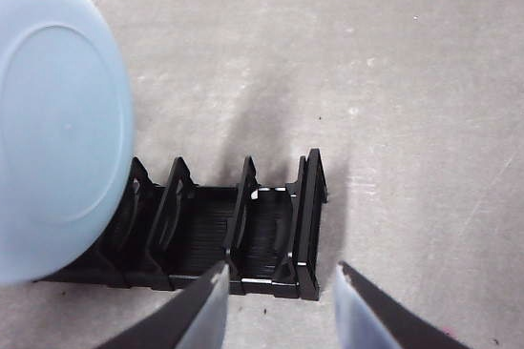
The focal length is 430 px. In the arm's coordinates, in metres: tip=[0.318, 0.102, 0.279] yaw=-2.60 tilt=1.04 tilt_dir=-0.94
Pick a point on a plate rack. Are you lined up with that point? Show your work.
Plate rack: at (275, 229)
Spot straight below the gripper: below the picture
Error right in the picture ≈ -0.044 m
Error up in the picture ≈ 0.172 m
Picture right, in the arm's axes = (cos(yaw), sin(yaw)) = (cos(-2.60), sin(-2.60)) = (-0.857, -0.516)
Picture up, in the arm's axes = (-sin(yaw), cos(yaw)) = (0.516, -0.857)
Move = error right · picture right + error up · picture up = -0.044 · (-0.857, -0.516) + 0.172 · (0.516, -0.857) = (0.126, -0.125) m
Target = tip + move = (0.318, 0.102) + (0.126, -0.125) = (0.444, -0.023) m
Length of the move = √(0.126² + (-0.125)²) = 0.177 m
Lined up (within 0.02 m)? 0.177 ≥ 0.02, so no
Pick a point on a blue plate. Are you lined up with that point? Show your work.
Blue plate: at (42, 124)
Spot straight below the gripper: below the picture
Error right in the picture ≈ -0.147 m
Error up in the picture ≈ 0.122 m
Picture right, in the arm's axes = (cos(yaw), sin(yaw)) = (cos(-2.60), sin(-2.60)) = (-0.857, -0.516)
Picture up, in the arm's axes = (-sin(yaw), cos(yaw)) = (0.516, -0.857)
Move = error right · picture right + error up · picture up = -0.147 · (-0.857, -0.516) + 0.122 · (0.516, -0.857) = (0.189, -0.029) m
Target = tip + move = (0.318, 0.102) + (0.189, -0.029) = (0.507, 0.073) m
Length of the move = √(0.189² + (-0.029)²) = 0.191 m
Lined up (within 0.02 m)? 0.191 ≥ 0.02, so no
